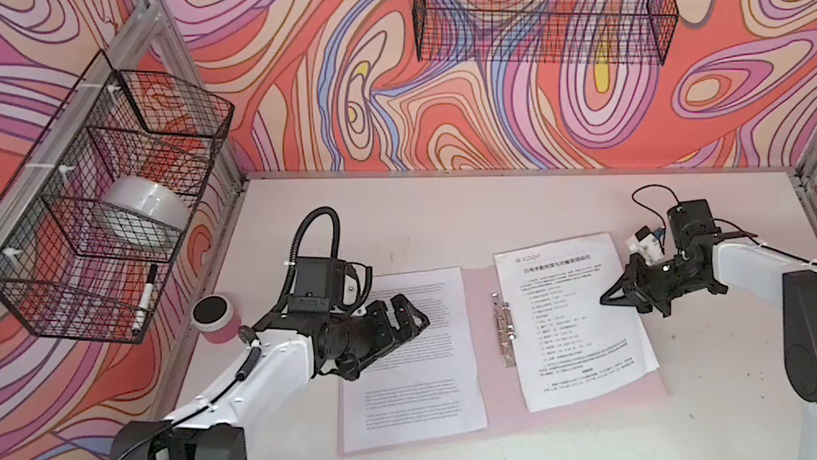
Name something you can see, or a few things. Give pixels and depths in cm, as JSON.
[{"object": "white tape roll in basket", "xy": [148, 212], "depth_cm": 73.7}]
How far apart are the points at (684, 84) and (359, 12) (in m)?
0.608
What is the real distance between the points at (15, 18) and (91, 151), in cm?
16.9
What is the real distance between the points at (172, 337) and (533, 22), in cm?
82.7
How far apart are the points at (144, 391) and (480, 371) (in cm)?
53.8
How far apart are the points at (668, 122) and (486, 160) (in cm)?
37.7
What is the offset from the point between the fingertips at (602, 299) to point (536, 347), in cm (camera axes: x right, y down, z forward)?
-11.1, 7.4, -2.8
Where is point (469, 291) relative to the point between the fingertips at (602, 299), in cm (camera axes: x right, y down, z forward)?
-22.3, -1.1, 3.2
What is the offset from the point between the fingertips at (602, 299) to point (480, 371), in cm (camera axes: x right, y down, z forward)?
-20.2, 10.5, -6.1
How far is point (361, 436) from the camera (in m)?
0.893
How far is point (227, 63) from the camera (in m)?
1.076
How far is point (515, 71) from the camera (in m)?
1.111
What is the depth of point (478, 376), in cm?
93.7
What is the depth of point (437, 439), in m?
0.888
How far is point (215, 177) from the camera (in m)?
1.216
